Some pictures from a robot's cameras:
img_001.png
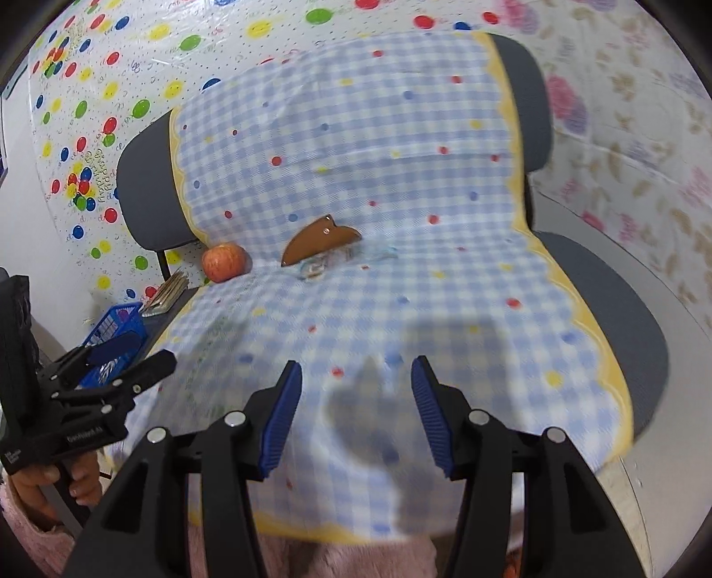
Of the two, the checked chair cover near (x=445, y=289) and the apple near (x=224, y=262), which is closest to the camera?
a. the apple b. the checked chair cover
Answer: b. the checked chair cover
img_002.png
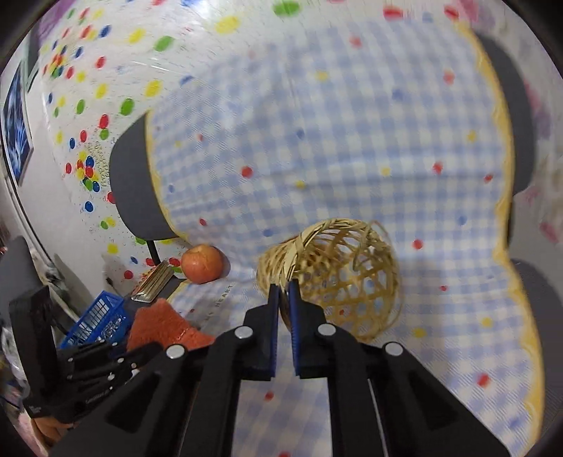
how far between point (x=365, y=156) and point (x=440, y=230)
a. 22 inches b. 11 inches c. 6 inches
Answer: c. 6 inches
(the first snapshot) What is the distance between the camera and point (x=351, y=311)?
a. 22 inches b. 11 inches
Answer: b. 11 inches
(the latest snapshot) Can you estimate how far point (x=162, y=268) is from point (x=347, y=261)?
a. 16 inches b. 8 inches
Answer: a. 16 inches
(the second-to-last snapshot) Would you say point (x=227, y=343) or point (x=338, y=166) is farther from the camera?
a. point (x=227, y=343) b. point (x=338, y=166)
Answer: b. point (x=338, y=166)
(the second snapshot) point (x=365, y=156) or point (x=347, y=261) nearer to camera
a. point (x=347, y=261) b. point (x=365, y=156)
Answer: a. point (x=347, y=261)
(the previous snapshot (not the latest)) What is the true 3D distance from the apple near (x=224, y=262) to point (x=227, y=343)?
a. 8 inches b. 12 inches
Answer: a. 8 inches
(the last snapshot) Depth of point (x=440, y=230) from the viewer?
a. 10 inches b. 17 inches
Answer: a. 10 inches
